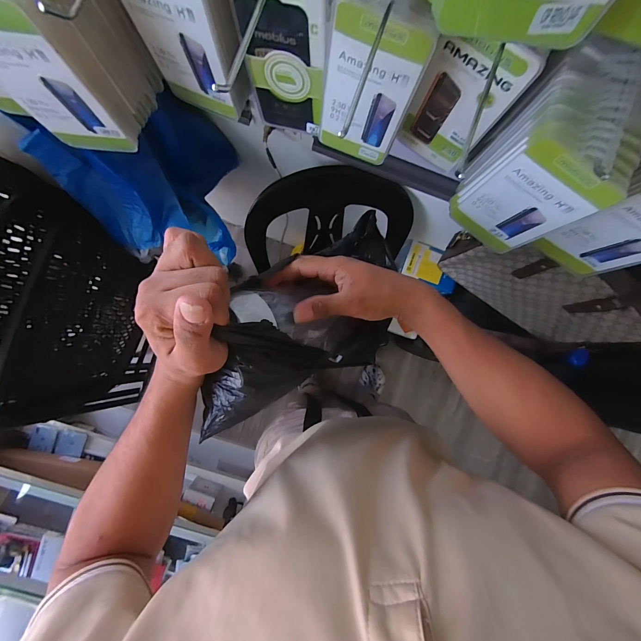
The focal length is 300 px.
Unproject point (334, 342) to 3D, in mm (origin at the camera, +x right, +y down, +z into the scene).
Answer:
(17, 26, 367)

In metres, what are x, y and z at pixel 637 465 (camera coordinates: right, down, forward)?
(0.290, 0.133, 0.275)

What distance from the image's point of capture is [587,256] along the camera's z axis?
1.235ft

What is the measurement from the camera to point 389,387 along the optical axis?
1412 mm

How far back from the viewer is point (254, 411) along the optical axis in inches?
11.91

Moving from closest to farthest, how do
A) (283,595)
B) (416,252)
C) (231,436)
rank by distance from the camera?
(283,595), (416,252), (231,436)

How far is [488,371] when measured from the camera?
30.9 cm

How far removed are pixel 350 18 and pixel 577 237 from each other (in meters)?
0.338

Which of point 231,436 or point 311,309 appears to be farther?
point 231,436

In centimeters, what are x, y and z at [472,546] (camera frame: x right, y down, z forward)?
(9.4, 13.9, 18.5)

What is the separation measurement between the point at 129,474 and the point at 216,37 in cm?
40.9

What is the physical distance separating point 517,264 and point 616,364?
0.615 meters

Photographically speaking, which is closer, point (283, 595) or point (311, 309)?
point (283, 595)

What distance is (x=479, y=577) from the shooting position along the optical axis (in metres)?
0.168

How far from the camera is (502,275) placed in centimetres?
62.0

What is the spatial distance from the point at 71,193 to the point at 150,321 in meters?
0.526

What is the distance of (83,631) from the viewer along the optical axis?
20.5cm

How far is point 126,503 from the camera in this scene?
0.275 metres

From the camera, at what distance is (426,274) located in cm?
85.9

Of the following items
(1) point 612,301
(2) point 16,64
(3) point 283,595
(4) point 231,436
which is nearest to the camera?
(3) point 283,595

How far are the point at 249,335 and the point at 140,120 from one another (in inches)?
12.81

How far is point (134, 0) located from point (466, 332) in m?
0.435

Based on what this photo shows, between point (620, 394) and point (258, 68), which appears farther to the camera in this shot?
point (620, 394)
